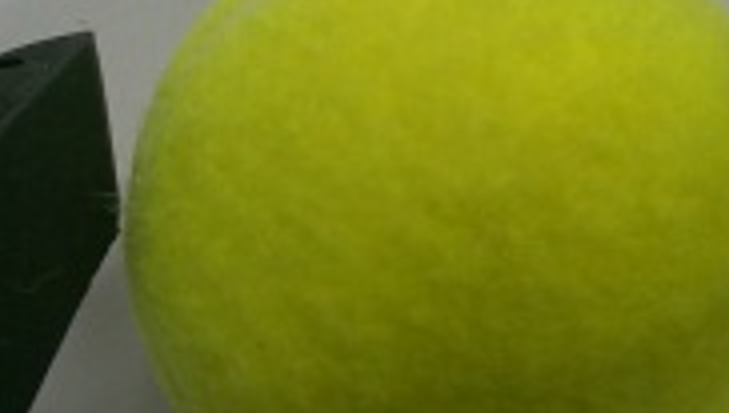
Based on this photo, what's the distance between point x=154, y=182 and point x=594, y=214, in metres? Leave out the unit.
0.035

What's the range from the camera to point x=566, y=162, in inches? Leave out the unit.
2.3

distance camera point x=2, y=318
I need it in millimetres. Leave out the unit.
78

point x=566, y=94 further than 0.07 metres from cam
No

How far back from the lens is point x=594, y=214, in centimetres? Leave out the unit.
6.0

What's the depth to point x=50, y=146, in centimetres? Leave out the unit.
8.6

